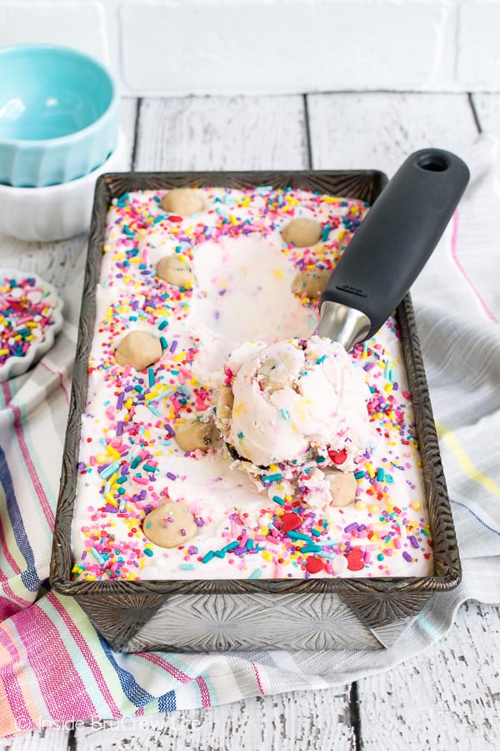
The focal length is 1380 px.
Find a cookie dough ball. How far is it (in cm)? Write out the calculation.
Pixel: (170, 525)
Opposite edges: (142, 530), (194, 521)
Apparent size = sqrt((194 - 142)**2 + (530 - 521)**2) = 53 px
Real size ~ 2.0 cm
Distance = focal length * real size / apparent size = 1380 * 2.0 / 53 = 52.1 cm
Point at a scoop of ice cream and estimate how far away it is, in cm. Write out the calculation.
Pixel: (296, 405)
Opposite edges: (226, 385), (367, 421)
Apparent size = sqrt((367 - 226)**2 + (421 - 385)**2) = 146 px
Real size ~ 5.7 cm
Distance = focal length * real size / apparent size = 1380 * 5.7 / 146 = 53.9 cm
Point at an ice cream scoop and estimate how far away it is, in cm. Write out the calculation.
Pixel: (352, 311)
Opposite edges: (254, 464), (449, 153)
Apparent size = sqrt((449 - 254)**2 + (464 - 153)**2) = 367 px
Real size ~ 14.6 cm
Distance = focal length * real size / apparent size = 1380 * 14.6 / 367 = 54.9 cm
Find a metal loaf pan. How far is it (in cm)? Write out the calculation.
Pixel: (250, 597)
Opposite edges: (203, 173), (270, 647)
Apparent size = sqrt((270 - 203)**2 + (647 - 173)**2) = 479 px
Real size ~ 18.5 cm
Distance = focal length * real size / apparent size = 1380 * 18.5 / 479 = 53.3 cm
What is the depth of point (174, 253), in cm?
62.5
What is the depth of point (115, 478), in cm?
54.6
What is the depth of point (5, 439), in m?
0.65
